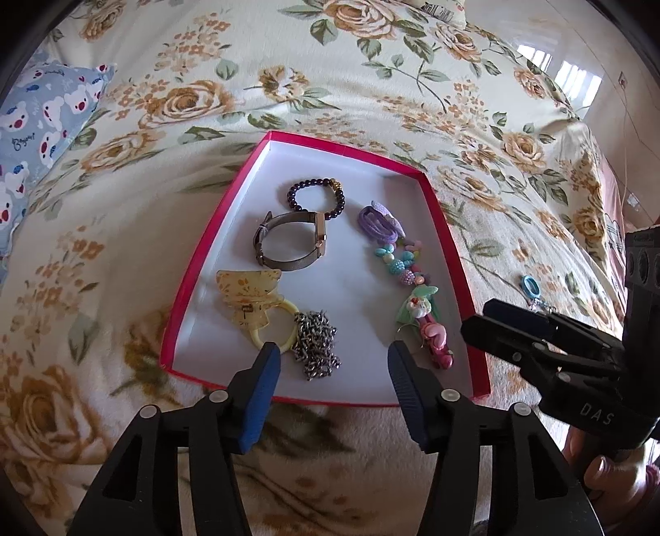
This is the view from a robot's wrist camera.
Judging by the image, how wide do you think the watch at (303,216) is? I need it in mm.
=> 57 millimeters
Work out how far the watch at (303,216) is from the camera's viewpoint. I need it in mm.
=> 218 millimeters
